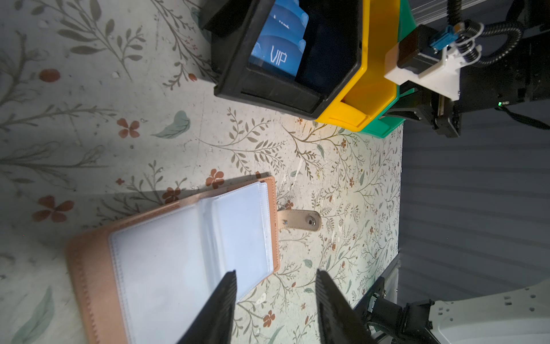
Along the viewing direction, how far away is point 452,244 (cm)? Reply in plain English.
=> Looks like 57.0 centimetres.
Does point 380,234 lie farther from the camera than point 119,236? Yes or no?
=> Yes.
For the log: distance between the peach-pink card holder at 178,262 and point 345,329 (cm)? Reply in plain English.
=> 12.7 centimetres or so.
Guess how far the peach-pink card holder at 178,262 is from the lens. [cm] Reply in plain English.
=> 14.5 centimetres from the camera.
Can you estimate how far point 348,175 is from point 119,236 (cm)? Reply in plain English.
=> Looks like 32.3 centimetres.
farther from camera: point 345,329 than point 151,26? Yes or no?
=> No.
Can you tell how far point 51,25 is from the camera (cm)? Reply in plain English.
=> 9.6 centimetres.
